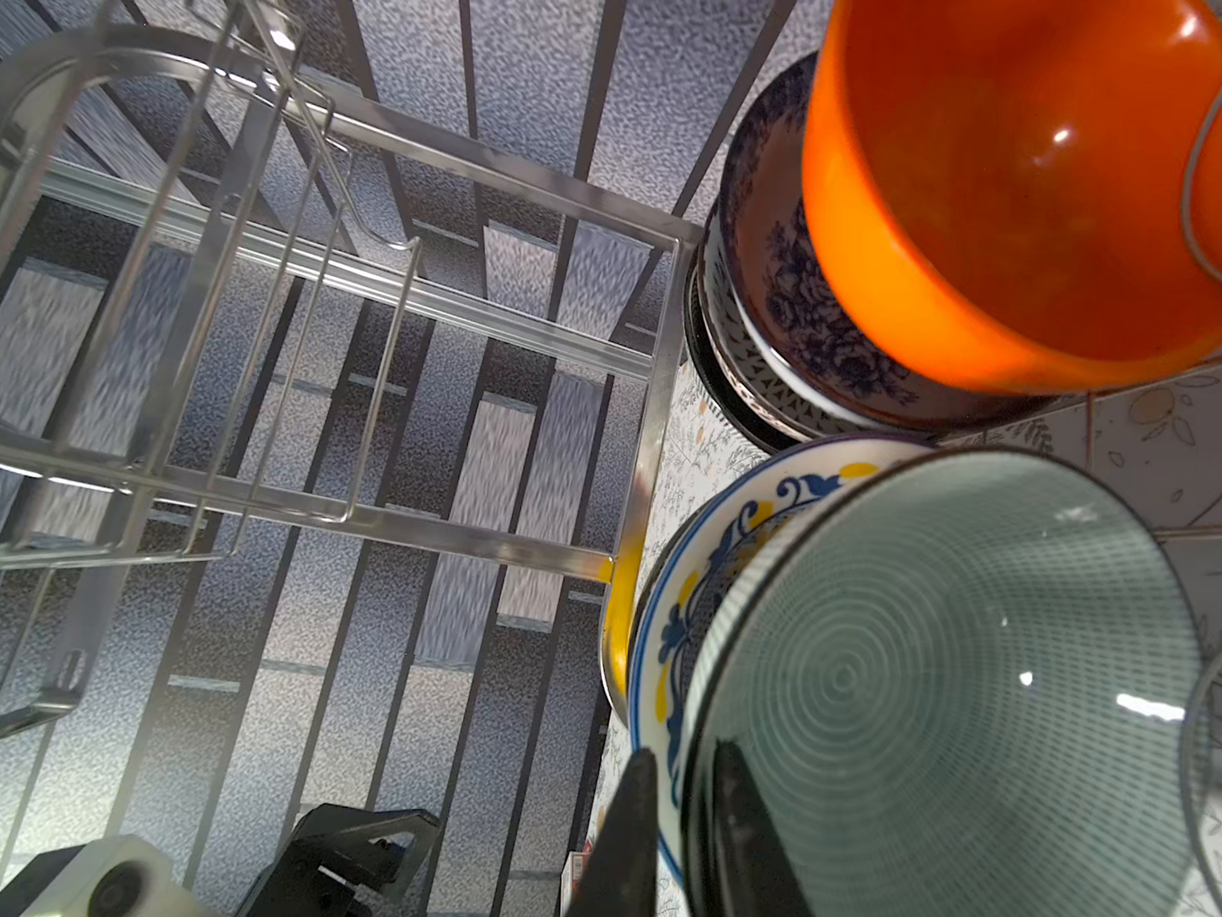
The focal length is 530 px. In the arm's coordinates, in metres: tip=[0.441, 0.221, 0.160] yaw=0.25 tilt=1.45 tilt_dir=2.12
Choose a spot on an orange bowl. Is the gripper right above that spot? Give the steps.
Orange bowl: pixel (1002, 122)
Where the gripper would land: (1038, 828)
Offset right in the image ≈ 0.093 m, after correcting for the viewing angle (in raw pixels, the point is left of the landing spot)
Offset up in the image ≈ 0.136 m
Image right, in the arm's axes = (cos(yaw), sin(yaw)) = (cos(0.25), sin(0.25)) = (0.969, 0.247)
Image up, in the arm's axes = (-sin(yaw), cos(yaw)) = (-0.247, 0.969)
Move = offset right × image right + offset up × image up = 0.093 × (0.969, 0.247) + 0.136 × (-0.247, 0.969) = (0.057, 0.155) m
Goal = tip + move = (0.441, 0.221) + (0.057, 0.155) = (0.498, 0.376) m
Distance to move = √(0.057² + 0.155²) = 0.165 m
Lined up (within 0.02 m)? 0.165 ≥ 0.02, so no
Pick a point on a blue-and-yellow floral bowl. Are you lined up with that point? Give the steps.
Blue-and-yellow floral bowl: pixel (804, 475)
Where the gripper would land: (1038, 828)
Offset right in the image ≈ 0.015 m, after correcting for the viewing angle (in raw pixels, the point is left of the landing spot)
Offset up in the image ≈ 0.068 m
Image right, in the arm's axes = (cos(yaw), sin(yaw)) = (cos(0.25), sin(0.25)) = (0.969, 0.247)
Image up, in the arm's axes = (-sin(yaw), cos(yaw)) = (-0.247, 0.969)
Move = offset right × image right + offset up × image up = 0.015 × (0.969, 0.247) + 0.068 × (-0.247, 0.969) = (-0.002, 0.070) m
Goal = tip + move = (0.441, 0.221) + (-0.002, 0.070) = (0.439, 0.291) m
Distance to move = √((-0.002)² + 0.070²) = 0.070 m
Lined up (within 0.02 m)? 0.070 ≥ 0.02, so no
